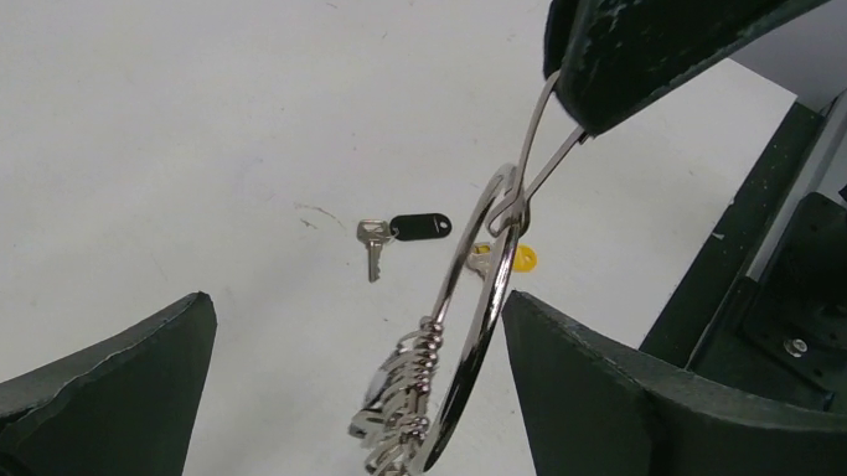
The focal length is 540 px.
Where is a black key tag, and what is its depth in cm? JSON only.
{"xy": [413, 227], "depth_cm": 40.4}
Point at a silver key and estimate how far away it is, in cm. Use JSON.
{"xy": [373, 229], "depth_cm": 40.1}
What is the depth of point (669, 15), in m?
0.082
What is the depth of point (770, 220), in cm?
47.0
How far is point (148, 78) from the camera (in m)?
0.461
